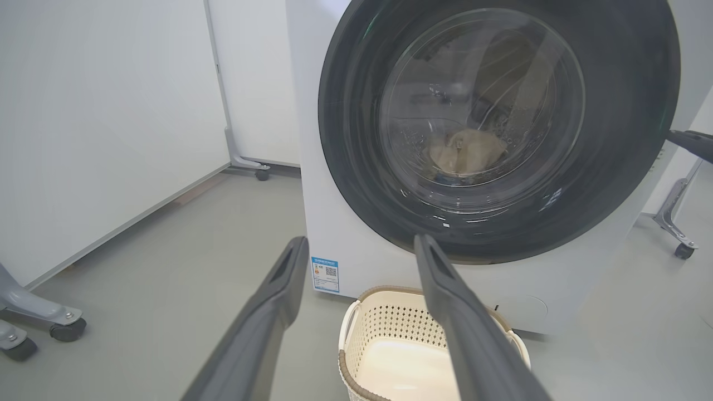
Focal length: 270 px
Question: How far is the point at column 398, row 225 from me, looking through this camera? (Unit: cm) Answer in JSON.
Answer: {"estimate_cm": 49.9}

Question: How far does the camera sit from the point at column 107, row 27? (Unit: cm) Answer in JSON.
Answer: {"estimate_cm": 57.8}

Question: What distance separates the point at column 398, row 34 from the camera? (Unit: cm) Answer in JSON.
Answer: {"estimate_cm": 37.8}

Question: The point at column 416, row 331 closer than 20 cm to the lens? Answer in JSON.
Answer: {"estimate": false}

Question: the point at column 494, row 20 or the point at column 502, row 226 nearer to camera
Answer in JSON.
Answer: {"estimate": "point at column 494, row 20"}

Question: Please verify whether the lens is less than 70 cm from the point at column 361, row 84. Answer in JSON.
Answer: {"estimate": true}

